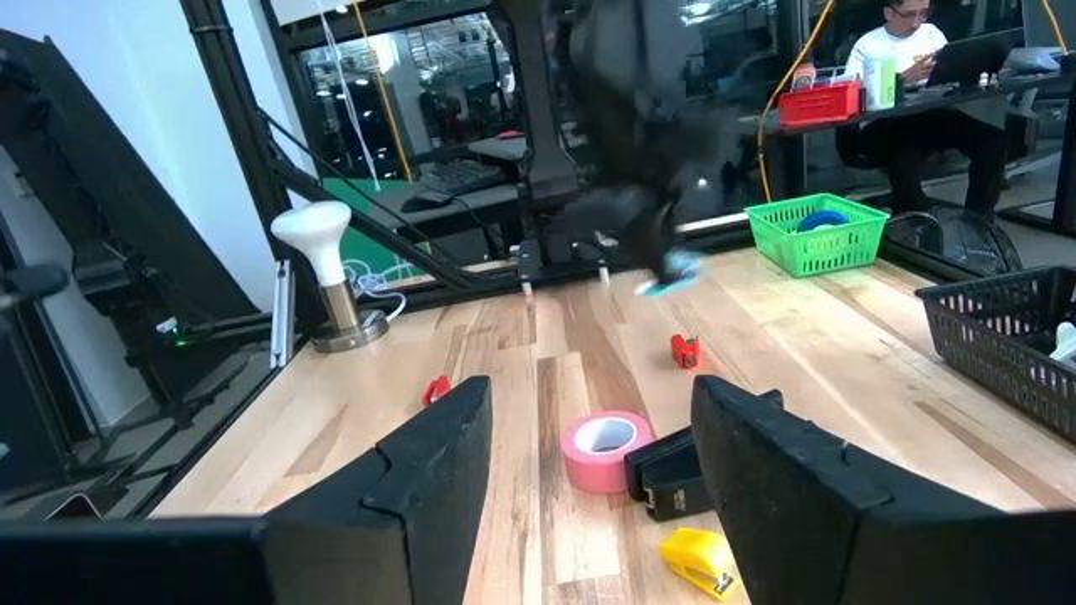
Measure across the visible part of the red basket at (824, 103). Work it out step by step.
Real size ≈ 31.6 cm
Opposite edges: (779, 110), (859, 98)
Size in the image = sqrt((859 - 779)^2 + (110 - 98)^2) = 81 px
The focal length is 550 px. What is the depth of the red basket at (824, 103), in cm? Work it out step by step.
Distance = focal length * real size / size in the image = 550 * 31.6 / 81 = 214.6 cm
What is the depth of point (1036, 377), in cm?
32.5
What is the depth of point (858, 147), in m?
2.60
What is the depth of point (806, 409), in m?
0.40
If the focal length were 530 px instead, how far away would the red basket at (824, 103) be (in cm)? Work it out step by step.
Distance = focal length * real size / size in the image = 530 * 31.6 / 81 = 206.8 cm
